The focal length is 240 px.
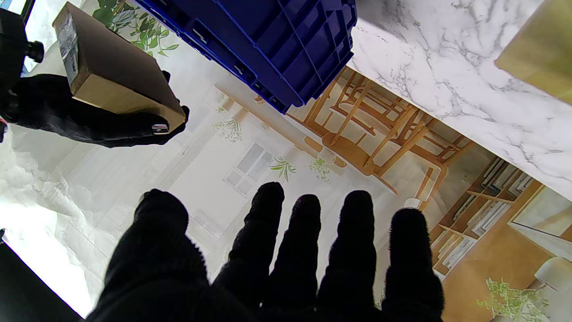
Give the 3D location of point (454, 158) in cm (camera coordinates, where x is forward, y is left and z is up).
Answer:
(64.7, -46.3, 3.5)

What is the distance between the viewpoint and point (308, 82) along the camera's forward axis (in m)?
0.253

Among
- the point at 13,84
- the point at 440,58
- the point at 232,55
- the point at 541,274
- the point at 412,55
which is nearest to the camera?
the point at 232,55

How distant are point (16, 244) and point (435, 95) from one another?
1.235 metres

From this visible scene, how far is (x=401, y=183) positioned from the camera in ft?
2.287

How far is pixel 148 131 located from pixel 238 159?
518mm

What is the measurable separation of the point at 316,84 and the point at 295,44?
73 mm

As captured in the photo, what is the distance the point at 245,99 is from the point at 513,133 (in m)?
0.654

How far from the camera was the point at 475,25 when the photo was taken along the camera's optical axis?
7.69 inches

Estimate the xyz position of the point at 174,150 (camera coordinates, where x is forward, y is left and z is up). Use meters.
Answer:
(0.767, 0.336, 0.064)

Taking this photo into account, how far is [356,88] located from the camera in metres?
0.714

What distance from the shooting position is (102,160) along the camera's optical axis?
777mm

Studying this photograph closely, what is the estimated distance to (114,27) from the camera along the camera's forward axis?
799 millimetres

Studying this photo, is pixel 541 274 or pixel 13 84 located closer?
pixel 13 84

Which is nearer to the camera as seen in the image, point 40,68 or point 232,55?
point 232,55

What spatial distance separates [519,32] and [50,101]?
0.358 m

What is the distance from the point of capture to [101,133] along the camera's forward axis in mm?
225

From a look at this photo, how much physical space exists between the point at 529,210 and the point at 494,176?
12.2 centimetres

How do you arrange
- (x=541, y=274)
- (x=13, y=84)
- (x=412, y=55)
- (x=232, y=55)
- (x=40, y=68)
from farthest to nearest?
1. (x=40, y=68)
2. (x=541, y=274)
3. (x=412, y=55)
4. (x=13, y=84)
5. (x=232, y=55)

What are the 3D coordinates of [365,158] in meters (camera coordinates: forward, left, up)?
(0.717, -0.249, 0.035)

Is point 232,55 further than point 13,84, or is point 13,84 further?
point 13,84

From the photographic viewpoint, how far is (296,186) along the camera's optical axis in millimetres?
716

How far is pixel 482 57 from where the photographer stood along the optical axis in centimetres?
22.0
